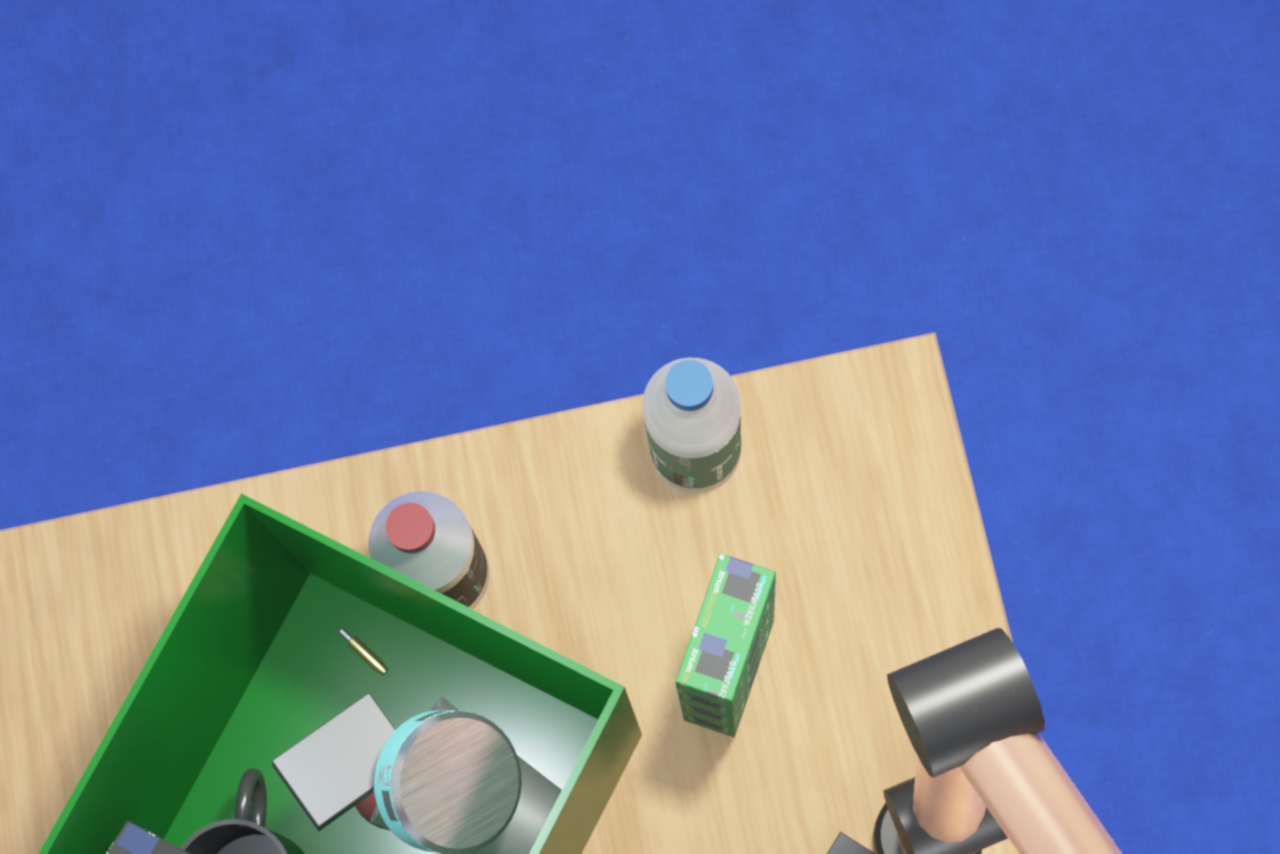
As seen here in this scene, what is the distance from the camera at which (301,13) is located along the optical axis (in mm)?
2628

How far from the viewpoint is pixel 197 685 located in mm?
1496

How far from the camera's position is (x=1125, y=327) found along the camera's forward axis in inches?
98.01

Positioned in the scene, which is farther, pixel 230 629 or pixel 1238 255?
pixel 1238 255

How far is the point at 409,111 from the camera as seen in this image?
259.2cm

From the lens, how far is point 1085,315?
249.5 centimetres

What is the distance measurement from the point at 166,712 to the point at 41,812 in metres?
0.194

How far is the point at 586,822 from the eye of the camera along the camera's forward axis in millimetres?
1512

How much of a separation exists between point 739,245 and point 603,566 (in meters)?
0.968

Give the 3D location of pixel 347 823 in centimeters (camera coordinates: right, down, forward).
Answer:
(-19.6, 26.6, 158.1)

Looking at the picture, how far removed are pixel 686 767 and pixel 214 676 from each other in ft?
1.047

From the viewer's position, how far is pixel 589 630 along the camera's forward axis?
5.280ft

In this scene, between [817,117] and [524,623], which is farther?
[817,117]

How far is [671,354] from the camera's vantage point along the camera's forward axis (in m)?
2.506

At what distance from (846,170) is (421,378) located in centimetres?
51.0

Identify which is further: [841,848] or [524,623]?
[524,623]

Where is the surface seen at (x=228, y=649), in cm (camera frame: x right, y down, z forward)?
(-26.6, 14.4, 152.5)
